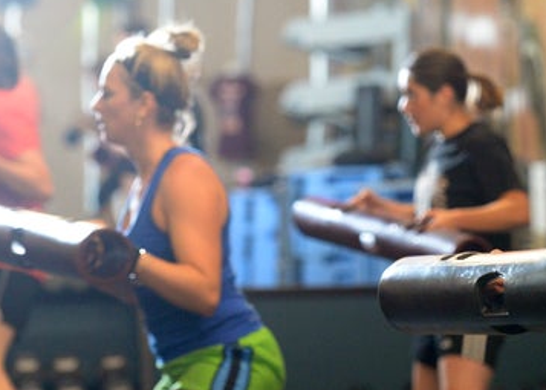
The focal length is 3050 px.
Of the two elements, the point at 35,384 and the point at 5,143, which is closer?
the point at 5,143

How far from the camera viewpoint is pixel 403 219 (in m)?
7.38

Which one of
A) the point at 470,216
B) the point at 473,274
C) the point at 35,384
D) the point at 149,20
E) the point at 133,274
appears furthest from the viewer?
the point at 149,20

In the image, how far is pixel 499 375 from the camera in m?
13.8

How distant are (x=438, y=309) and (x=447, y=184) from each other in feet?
13.6

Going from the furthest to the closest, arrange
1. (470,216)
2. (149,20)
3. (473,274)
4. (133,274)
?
(149,20) > (470,216) > (133,274) > (473,274)

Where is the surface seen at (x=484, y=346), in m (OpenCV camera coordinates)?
(0.52, 0.37, 7.47)

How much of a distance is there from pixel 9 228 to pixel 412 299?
1.98 m

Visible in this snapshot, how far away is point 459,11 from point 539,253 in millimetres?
13908

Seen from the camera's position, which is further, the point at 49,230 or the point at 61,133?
the point at 61,133

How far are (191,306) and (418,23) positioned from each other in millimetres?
12115

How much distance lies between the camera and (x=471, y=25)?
17837 mm

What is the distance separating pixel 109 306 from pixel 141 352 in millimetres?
286

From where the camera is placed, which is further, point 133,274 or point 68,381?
point 68,381

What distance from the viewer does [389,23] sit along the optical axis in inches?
696

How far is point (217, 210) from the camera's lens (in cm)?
596

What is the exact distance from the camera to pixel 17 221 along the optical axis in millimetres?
6222

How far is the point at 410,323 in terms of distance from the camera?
14.7 feet

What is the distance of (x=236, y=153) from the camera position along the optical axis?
57.8ft

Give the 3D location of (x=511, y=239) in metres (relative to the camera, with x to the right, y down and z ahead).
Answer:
(0.68, 0.13, 8.68)

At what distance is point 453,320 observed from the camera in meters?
4.28

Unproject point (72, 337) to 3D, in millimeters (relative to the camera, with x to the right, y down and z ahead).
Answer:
(-863, 613, 13172)

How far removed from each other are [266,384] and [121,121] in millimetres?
649
